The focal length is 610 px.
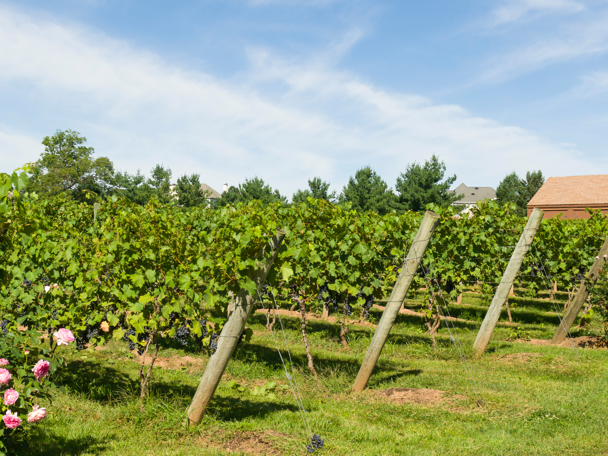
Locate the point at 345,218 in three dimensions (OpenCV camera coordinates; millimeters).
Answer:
(628, -159, 9909)

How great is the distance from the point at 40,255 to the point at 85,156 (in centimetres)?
5167

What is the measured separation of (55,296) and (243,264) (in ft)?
9.05

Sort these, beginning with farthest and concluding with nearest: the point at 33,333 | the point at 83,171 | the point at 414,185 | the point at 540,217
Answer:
the point at 83,171 > the point at 414,185 > the point at 540,217 > the point at 33,333

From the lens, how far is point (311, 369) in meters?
8.05

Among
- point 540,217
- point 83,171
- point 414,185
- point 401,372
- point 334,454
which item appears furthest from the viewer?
point 83,171

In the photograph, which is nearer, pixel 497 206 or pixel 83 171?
pixel 497 206

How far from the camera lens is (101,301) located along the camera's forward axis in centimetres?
714

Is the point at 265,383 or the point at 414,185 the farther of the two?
the point at 414,185

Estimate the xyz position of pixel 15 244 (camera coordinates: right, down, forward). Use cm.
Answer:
(-197, 11, 397)

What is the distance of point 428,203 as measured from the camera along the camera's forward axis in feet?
23.9

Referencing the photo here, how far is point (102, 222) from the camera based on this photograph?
8806 mm

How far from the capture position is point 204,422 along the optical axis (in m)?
5.89

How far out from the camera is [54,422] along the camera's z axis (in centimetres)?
558

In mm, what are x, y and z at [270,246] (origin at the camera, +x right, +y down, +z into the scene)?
(-330, 171, 5717)

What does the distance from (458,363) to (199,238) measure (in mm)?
4494

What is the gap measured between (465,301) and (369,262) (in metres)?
6.53

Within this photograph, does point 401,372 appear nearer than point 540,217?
Yes

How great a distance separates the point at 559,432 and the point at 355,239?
4716 mm

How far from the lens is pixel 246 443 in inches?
211

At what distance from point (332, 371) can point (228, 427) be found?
2.57 metres

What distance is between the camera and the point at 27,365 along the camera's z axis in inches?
140

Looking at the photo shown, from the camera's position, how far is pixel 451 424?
6.14m
